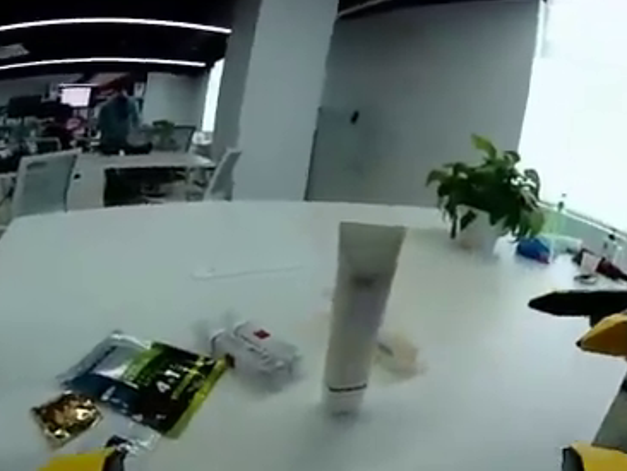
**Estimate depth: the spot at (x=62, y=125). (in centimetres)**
The spot at (x=62, y=125) is at a depth of 349.7 centimetres.

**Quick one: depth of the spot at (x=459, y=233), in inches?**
The spot at (x=459, y=233) has a depth from the camera of 42.5 inches.

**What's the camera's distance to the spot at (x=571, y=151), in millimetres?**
The depth of the spot at (x=571, y=151) is 2023 millimetres.

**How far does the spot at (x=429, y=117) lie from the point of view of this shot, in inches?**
From where the picture was taken, the spot at (x=429, y=117) is about 118.3 inches away.

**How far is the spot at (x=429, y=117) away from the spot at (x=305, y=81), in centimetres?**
Taking depth into account, the spot at (x=429, y=117) and the spot at (x=305, y=81) are 113.6 centimetres apart.

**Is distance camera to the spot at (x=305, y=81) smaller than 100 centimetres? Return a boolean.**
false

